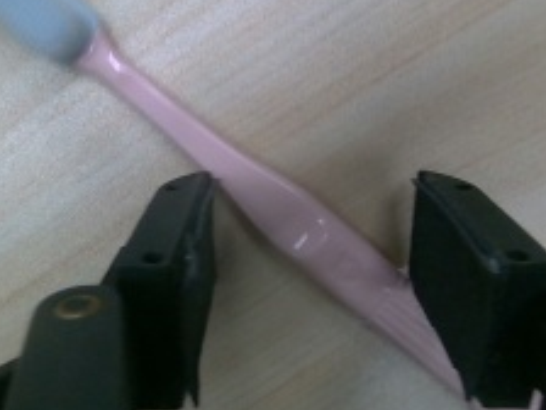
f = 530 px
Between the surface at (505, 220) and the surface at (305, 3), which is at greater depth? The surface at (305, 3) sits farther back.
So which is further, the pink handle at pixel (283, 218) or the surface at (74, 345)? It would be the pink handle at pixel (283, 218).
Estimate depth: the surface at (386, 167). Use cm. The surface at (386, 167) sits about 11.0 cm away.
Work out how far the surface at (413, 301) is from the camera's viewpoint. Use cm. It's 11.4 cm away.
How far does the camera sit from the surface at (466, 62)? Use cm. Maybe 10.9 cm.
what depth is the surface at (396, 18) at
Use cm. It's roughly 10.6 cm from the lens.
